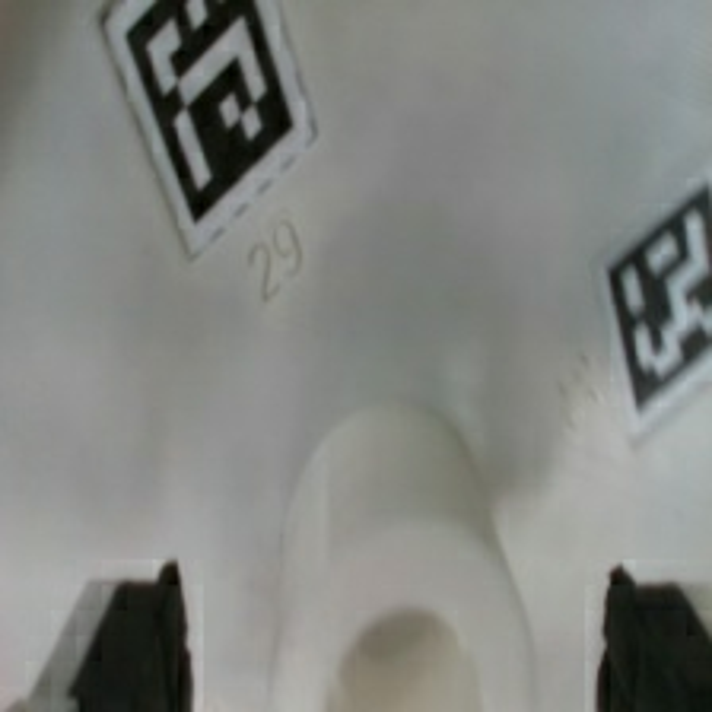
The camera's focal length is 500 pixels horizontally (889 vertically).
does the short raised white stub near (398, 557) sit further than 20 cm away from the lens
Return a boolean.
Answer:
False
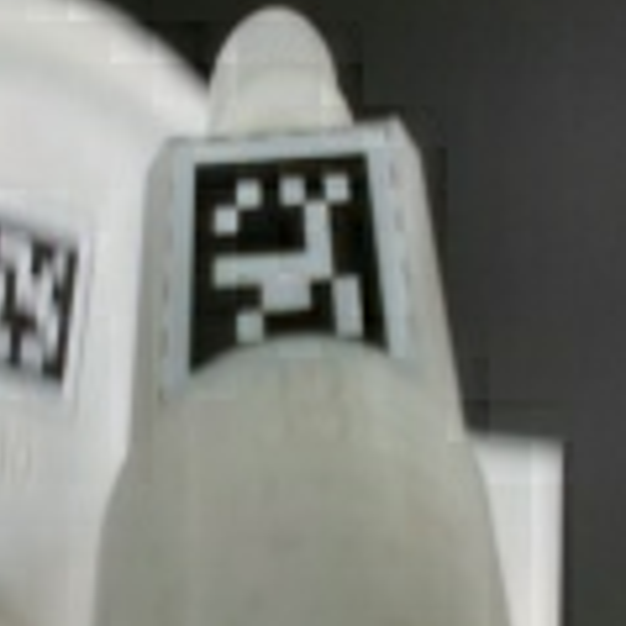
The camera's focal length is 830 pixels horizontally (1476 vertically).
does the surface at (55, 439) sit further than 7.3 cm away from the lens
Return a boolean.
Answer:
True
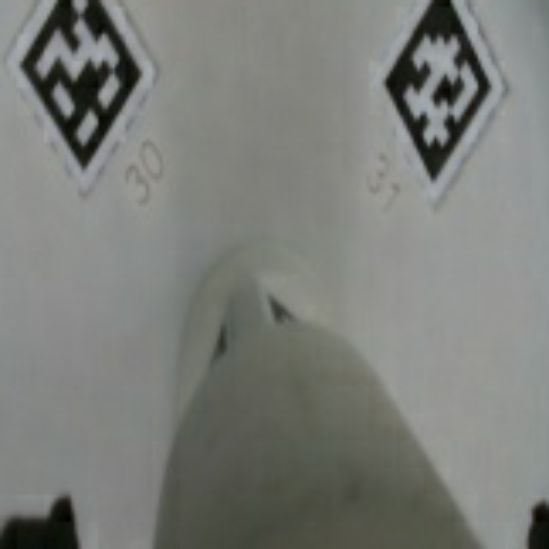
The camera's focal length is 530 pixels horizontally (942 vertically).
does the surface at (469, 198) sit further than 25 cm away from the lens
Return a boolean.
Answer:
False
